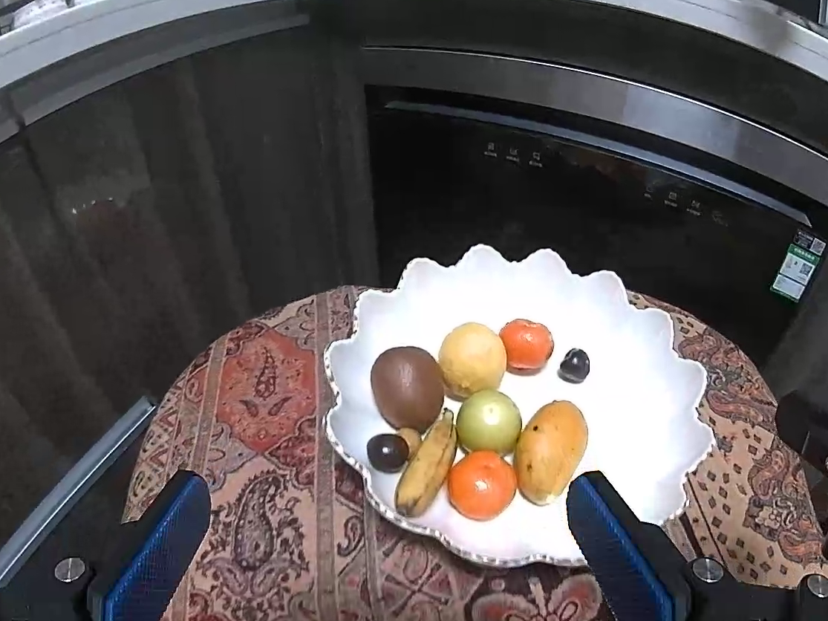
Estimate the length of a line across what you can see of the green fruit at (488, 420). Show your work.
Real span ≈ 4.6 cm
Opposite edges: (457, 418), (522, 424)
Span in pixels = sqrt((522 - 457)^2 + (424 - 418)^2) = 65 px
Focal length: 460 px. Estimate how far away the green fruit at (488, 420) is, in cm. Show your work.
Distance = focal length * real span / span in pixels = 460 * 4.6 / 65 = 32.6 cm
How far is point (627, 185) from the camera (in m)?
0.429
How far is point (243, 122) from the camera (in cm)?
44.0
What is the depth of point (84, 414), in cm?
38.8
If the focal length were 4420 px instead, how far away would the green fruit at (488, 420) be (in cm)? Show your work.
Distance = focal length * real span / span in pixels = 4420 * 4.6 / 65 = 312.8 cm
